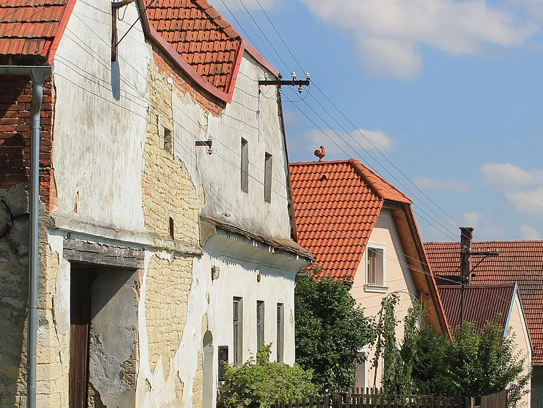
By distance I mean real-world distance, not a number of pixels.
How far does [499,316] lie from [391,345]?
13160 millimetres

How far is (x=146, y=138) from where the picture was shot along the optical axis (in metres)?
14.6

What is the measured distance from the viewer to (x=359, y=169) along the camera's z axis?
30831 mm

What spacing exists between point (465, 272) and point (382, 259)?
1438 centimetres

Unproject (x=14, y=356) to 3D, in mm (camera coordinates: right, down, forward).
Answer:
(-2657, 1587, 11167)

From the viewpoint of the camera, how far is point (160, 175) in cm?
1514

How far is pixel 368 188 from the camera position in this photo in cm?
3010

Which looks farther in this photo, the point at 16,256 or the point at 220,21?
the point at 220,21

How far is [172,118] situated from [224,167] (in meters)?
3.03

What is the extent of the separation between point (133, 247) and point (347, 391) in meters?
11.6

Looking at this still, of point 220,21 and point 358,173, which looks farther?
point 358,173

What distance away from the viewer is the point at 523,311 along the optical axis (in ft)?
148

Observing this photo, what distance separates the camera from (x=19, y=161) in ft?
37.1

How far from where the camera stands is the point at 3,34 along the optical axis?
37.5 ft

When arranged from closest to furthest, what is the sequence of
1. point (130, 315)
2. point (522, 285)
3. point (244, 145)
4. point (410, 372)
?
1. point (130, 315)
2. point (244, 145)
3. point (410, 372)
4. point (522, 285)

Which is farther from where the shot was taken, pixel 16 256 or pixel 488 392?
pixel 488 392

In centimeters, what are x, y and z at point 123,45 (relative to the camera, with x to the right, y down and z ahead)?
(-187, -200, 1374)

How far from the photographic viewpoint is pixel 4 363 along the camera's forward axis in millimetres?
11189

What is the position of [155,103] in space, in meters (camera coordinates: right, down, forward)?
(-1.61, -1.40, 15.05)

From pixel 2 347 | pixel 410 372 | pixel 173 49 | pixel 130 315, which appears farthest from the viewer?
pixel 410 372

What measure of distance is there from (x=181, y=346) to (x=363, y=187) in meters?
15.2

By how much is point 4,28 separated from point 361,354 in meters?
16.0

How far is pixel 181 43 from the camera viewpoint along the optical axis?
20.4 meters
